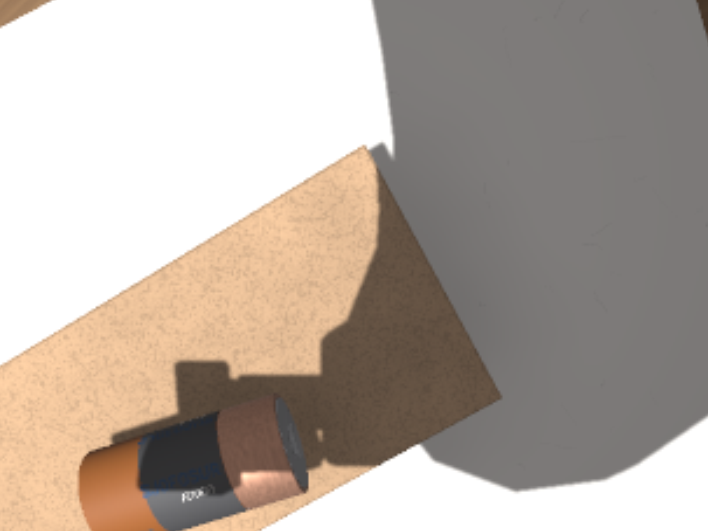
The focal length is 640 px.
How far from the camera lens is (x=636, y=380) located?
198 millimetres

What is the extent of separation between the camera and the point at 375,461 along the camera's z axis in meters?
0.168

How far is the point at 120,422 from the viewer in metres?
0.166

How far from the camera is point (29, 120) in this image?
192 mm

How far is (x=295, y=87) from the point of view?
0.631ft

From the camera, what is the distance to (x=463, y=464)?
19.9 cm

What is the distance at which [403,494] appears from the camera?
199mm
